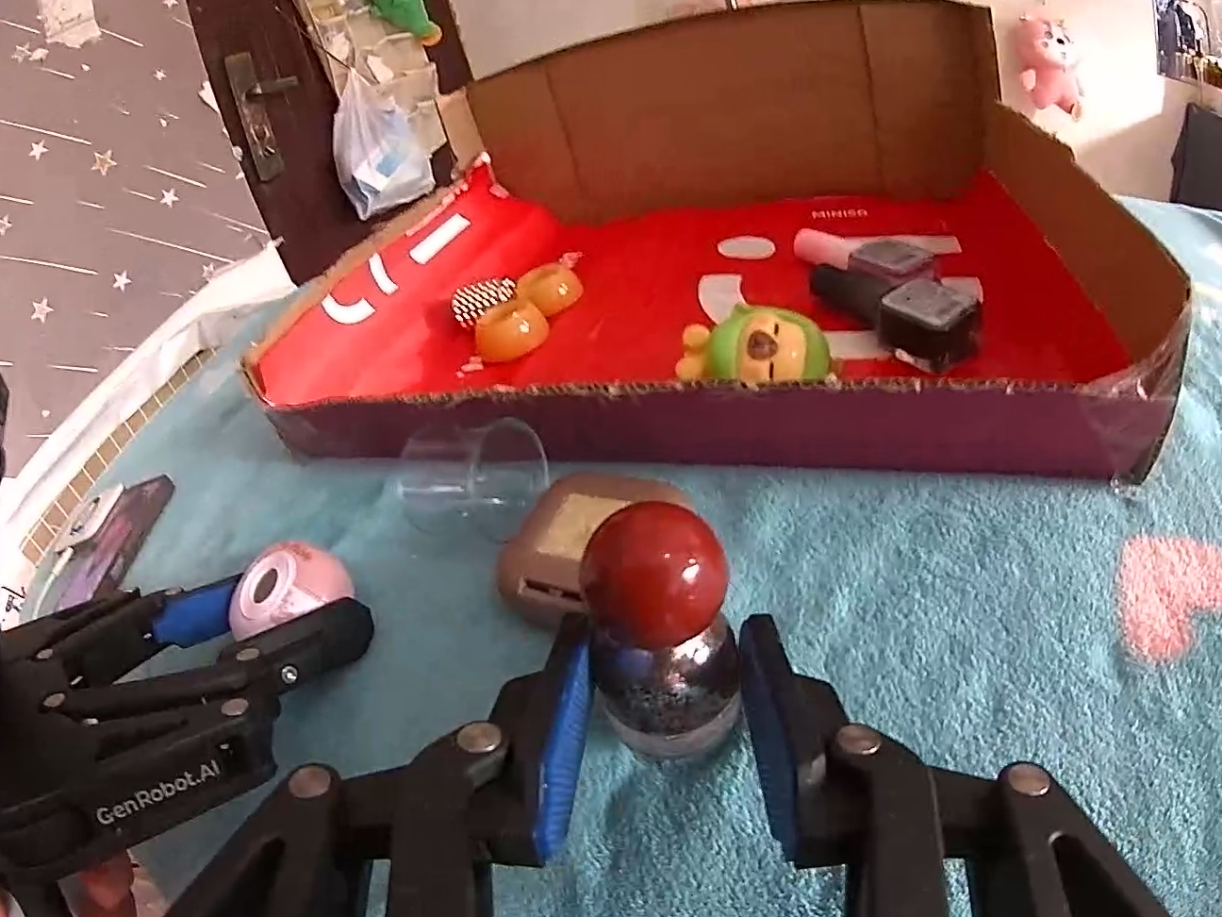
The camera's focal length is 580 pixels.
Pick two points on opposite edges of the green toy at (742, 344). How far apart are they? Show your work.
Real size: about 4.7 cm
Endpoints: (683, 341), (829, 349)
Apparent size = sqrt((829 - 683)^2 + (349 - 341)^2) = 146 px
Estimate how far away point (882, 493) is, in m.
0.16
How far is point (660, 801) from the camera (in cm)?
11.4
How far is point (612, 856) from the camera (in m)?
0.11
